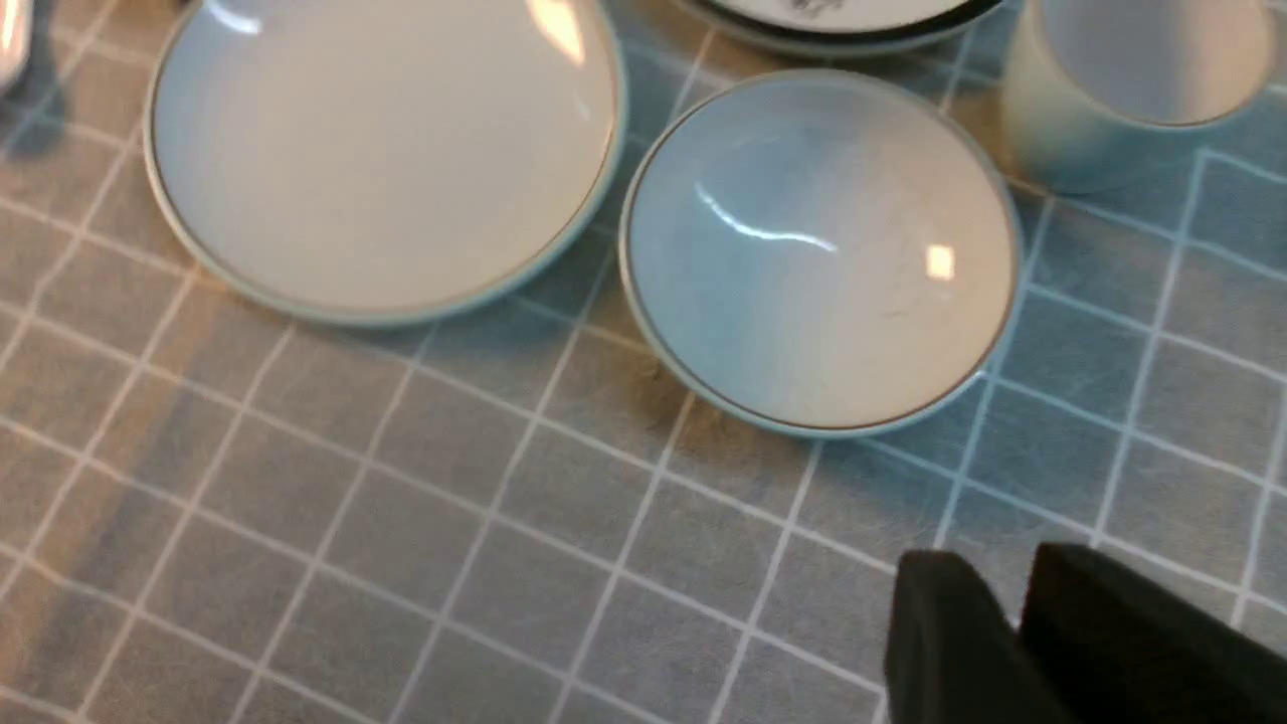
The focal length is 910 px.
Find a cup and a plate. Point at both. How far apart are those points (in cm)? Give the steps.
Cup: at (1132, 71), depth ~ 29.7 cm
Plate: at (386, 134), depth ~ 35.2 cm
Offset across the image ~ 25.9 cm
Depth offset = 35.2 - 29.7 = 5.5 cm
Distance = sqrt(offset across the image**2 + depth offset**2) = sqrt(25.9**2 + 5.5**2) = 26.5 cm
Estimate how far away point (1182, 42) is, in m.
0.30
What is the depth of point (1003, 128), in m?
0.33
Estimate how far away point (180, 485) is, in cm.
32.2
